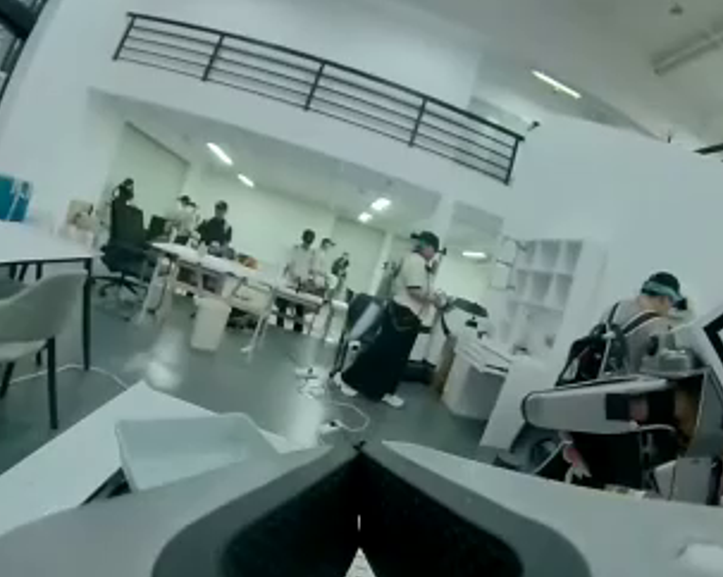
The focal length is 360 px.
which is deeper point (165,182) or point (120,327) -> Point (165,182) is farther.
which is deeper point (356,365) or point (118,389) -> Point (356,365) is farther.
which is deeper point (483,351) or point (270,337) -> Point (270,337) is farther.
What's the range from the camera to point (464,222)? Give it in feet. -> Point (464,222) sits about 16.6 feet away.
